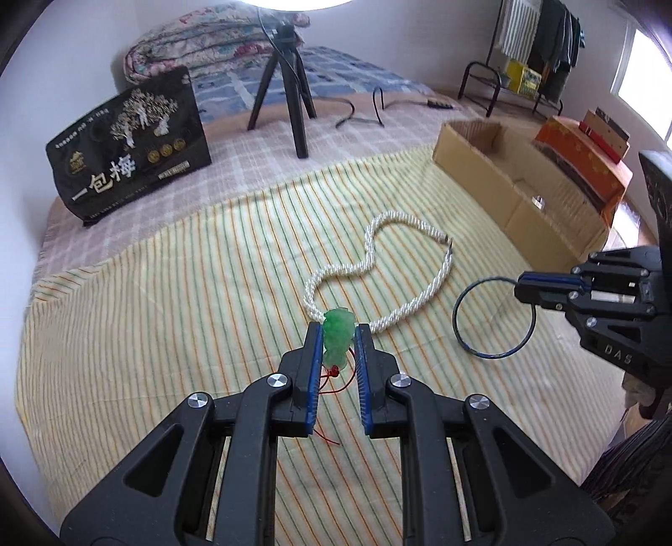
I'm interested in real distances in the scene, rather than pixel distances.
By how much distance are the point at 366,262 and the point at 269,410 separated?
0.175 m

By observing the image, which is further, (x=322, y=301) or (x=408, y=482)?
(x=322, y=301)

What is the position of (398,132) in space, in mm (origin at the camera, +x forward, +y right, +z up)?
(385, 103, 222)

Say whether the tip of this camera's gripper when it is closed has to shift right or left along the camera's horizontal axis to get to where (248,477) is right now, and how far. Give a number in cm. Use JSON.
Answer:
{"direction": "left", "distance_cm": 1.8}

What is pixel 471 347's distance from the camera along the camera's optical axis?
18.7 centimetres

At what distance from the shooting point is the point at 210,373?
6.46 inches

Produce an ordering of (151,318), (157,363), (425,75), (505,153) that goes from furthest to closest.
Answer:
(425,75) → (505,153) → (151,318) → (157,363)

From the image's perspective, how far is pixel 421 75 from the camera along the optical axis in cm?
151.9

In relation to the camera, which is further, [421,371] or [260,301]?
[260,301]

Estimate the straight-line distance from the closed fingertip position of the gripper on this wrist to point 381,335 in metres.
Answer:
0.072

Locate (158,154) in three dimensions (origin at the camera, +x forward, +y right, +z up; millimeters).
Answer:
(254, -232, 144)

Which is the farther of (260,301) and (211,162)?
(211,162)

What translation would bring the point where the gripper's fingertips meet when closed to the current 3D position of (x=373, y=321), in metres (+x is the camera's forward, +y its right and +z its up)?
(0.067, 0.029, -0.009)

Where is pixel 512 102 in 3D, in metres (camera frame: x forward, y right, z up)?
(1.750, 1.747, 1.621)

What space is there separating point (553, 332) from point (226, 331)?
314 mm

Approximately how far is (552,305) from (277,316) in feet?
0.665

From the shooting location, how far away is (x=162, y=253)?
0.724 ft

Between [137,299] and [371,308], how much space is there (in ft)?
0.704

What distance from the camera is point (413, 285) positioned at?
0.217m

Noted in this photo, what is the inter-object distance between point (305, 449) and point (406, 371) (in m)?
0.092

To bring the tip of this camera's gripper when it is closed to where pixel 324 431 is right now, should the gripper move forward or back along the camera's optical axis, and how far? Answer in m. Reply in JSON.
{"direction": "forward", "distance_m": 0.020}

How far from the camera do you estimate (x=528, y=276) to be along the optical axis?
0.150 metres

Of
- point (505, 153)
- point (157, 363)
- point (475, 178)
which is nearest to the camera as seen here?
point (157, 363)

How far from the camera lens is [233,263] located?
0.723ft

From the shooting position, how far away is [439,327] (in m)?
0.197

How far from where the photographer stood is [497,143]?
353 millimetres

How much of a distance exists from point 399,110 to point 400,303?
426 millimetres
